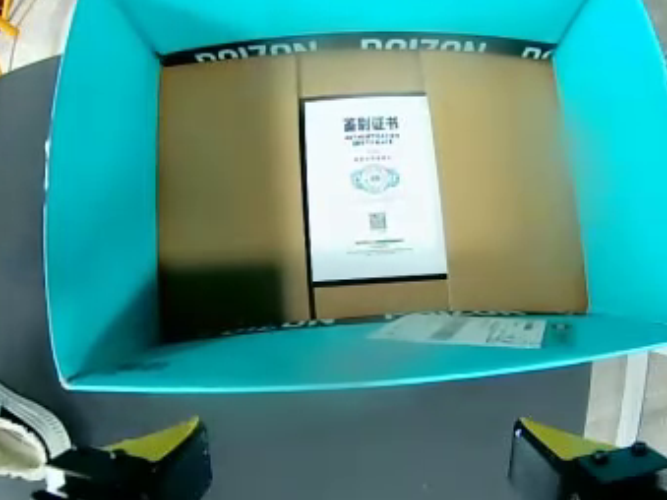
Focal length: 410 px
<question>please estimate depth for the paper label at pixel x=374, y=217
[mm]</question>
<answer>It's about 343 millimetres away.</answer>
<question>How wide is the paper label at pixel x=374, y=217, for grasping purposes? [mm]</question>
<answer>That'd be about 111 millimetres.</answer>
<question>How far from the camera would you say the shoebox at pixel x=357, y=180 is? [mm]</question>
<answer>It's 343 millimetres away.</answer>
